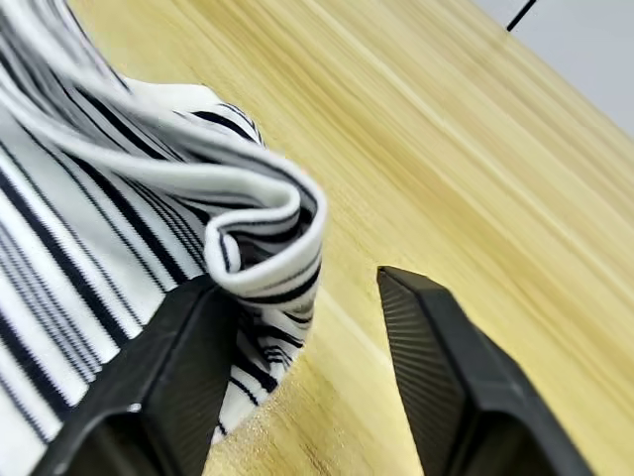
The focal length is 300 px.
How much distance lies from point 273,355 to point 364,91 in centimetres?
22.6

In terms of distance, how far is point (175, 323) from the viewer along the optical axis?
6.2 centimetres

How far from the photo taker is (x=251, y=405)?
9.6 cm

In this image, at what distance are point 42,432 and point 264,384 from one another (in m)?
0.057

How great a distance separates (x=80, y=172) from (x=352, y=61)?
24.3cm

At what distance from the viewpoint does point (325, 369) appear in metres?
0.110

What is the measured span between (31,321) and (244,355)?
0.194 feet

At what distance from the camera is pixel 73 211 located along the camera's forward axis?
0.320 feet

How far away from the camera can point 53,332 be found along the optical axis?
83 mm

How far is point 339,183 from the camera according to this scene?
0.172 meters

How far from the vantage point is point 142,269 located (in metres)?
0.096

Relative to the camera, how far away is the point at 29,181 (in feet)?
0.318

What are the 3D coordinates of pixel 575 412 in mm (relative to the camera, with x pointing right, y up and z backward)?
(131, -78, -150)

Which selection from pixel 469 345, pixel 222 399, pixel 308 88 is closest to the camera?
pixel 469 345

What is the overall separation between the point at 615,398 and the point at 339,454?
0.178m

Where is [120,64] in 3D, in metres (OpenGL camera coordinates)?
(-0.099, 0.097, -0.152)

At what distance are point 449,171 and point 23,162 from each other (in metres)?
0.243

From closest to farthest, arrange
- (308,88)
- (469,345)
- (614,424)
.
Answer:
(469,345) → (614,424) → (308,88)

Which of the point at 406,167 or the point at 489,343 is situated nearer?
the point at 489,343

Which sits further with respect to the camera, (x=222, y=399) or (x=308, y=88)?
(x=308, y=88)

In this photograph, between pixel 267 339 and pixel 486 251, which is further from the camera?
pixel 486 251

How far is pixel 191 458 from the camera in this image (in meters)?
0.062

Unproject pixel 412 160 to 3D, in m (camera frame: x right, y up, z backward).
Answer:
(0.071, 0.070, -0.219)
